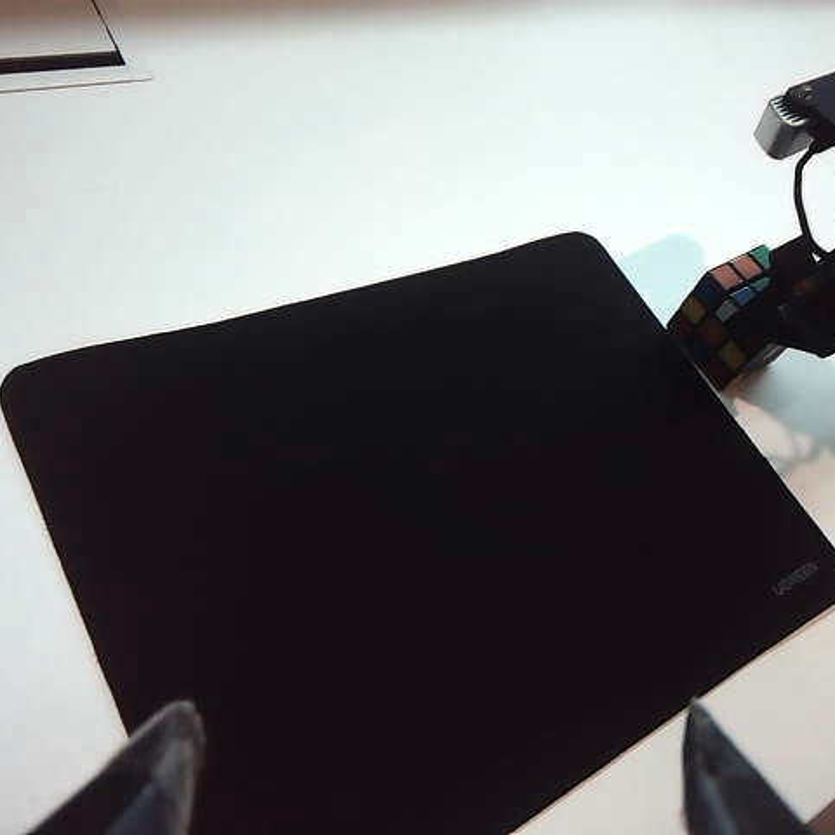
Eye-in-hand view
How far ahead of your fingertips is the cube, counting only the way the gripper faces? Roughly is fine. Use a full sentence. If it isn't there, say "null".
Along where the gripper points, the separation between its tips and the cube is 382 mm.
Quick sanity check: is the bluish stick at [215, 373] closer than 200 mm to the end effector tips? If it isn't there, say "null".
null
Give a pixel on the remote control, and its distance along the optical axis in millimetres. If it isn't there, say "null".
null
